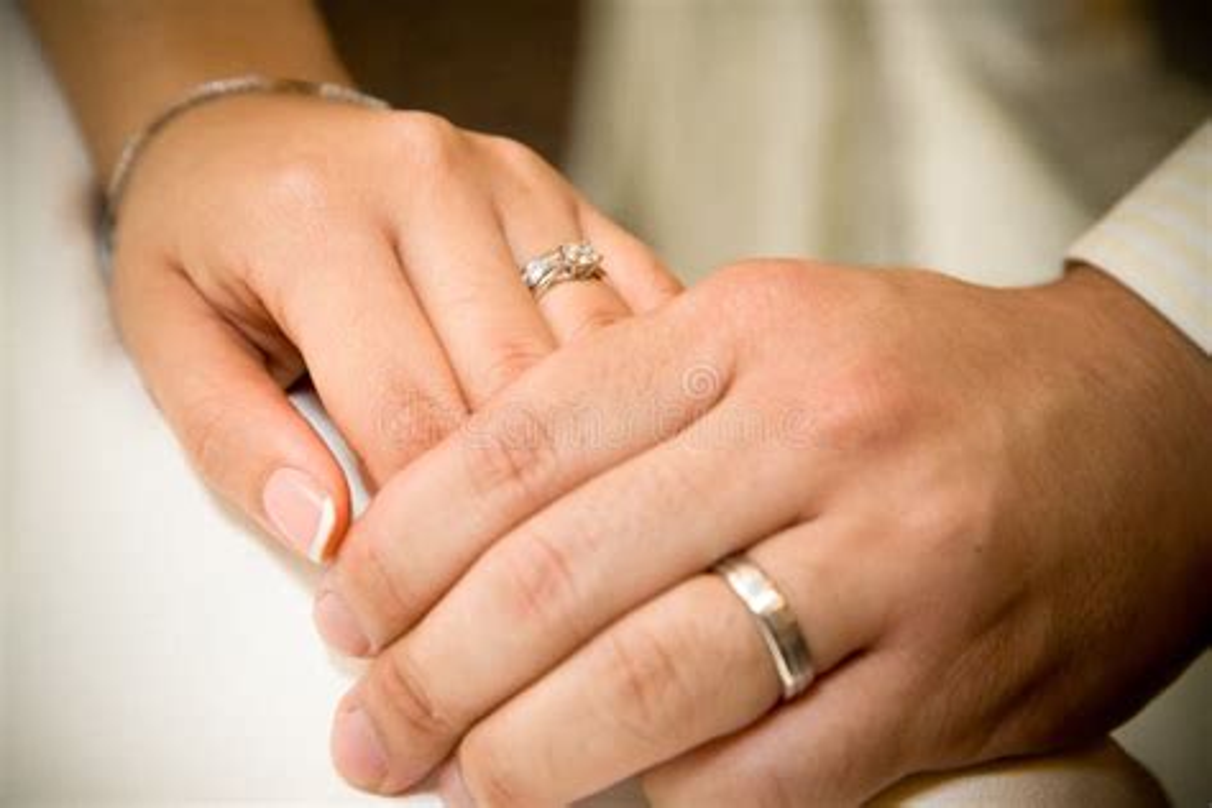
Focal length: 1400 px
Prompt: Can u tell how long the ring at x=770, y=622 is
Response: 0.02 metres

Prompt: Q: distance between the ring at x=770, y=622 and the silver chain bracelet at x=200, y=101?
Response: 0.15 metres

